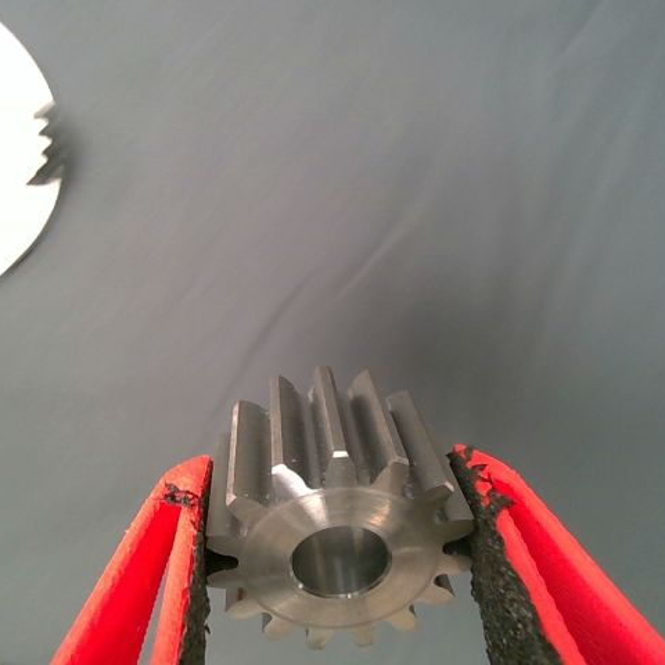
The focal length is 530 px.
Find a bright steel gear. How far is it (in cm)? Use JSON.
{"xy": [338, 504], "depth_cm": 7.7}
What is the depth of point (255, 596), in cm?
8.3
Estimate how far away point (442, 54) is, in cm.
25.7
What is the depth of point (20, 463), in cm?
31.1
